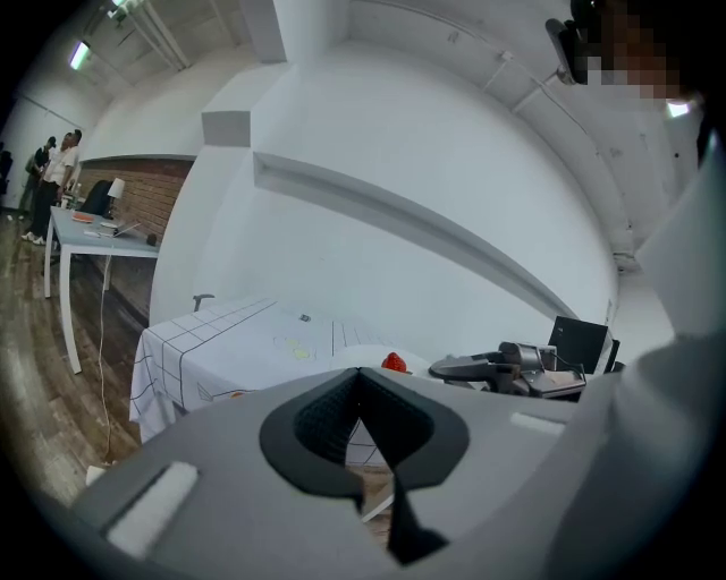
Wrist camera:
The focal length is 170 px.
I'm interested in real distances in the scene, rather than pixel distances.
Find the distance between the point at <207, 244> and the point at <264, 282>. 34.3cm
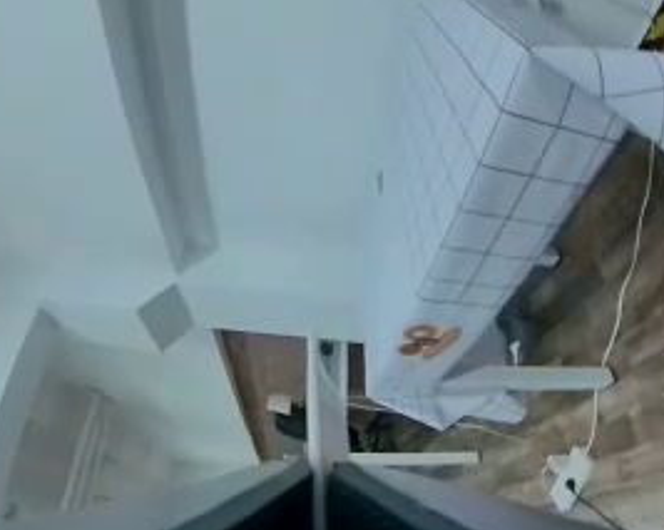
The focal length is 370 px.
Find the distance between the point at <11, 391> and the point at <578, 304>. 210.4cm
